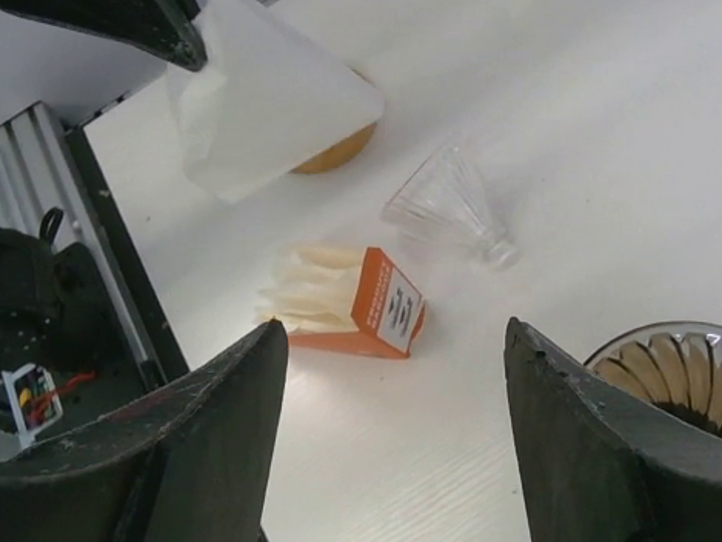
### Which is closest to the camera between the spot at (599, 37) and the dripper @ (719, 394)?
dripper @ (719, 394)

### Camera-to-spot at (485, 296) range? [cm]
47.6

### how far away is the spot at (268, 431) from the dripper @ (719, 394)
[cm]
22.5

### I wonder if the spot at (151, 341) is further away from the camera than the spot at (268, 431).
yep

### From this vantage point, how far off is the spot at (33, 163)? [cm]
67.3

